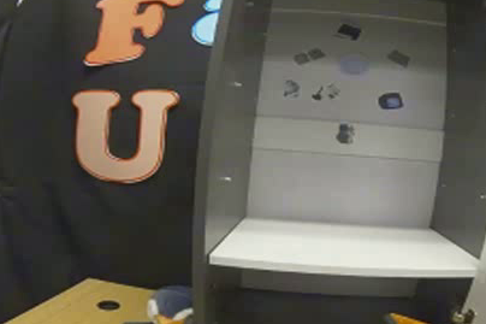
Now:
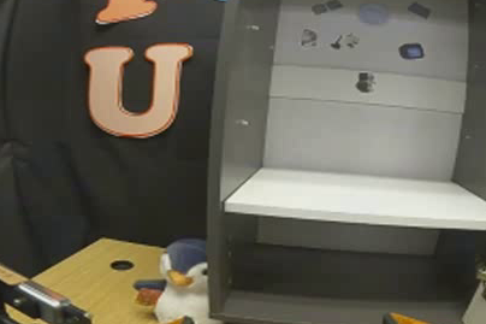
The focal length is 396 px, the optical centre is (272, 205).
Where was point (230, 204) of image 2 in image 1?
[214, 256]
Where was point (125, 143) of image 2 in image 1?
[112, 188]
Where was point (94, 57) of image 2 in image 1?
[82, 100]
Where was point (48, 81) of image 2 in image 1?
[37, 121]
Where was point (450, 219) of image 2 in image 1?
[427, 268]
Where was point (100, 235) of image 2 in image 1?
[86, 275]
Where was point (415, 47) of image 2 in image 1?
[394, 97]
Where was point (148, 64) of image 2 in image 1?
[135, 110]
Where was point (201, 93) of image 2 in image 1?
[186, 140]
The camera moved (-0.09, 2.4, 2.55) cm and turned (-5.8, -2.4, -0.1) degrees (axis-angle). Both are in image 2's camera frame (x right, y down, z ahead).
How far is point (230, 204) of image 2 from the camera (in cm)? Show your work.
In image 1: (214, 256)
Lens distortion: too large to triangulate
Estimated depth ≈ 52.2 cm
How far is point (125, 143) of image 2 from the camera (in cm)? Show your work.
In image 1: (112, 188)
Lens distortion: too large to triangulate
Estimated depth ≈ 101.6 cm
